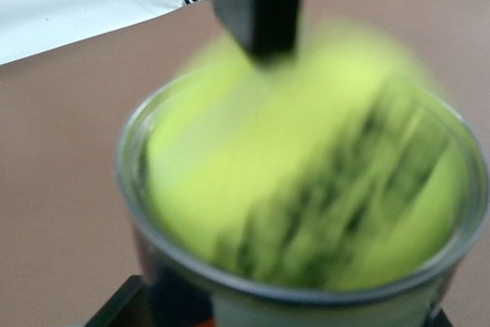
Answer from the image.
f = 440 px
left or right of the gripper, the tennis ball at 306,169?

Right

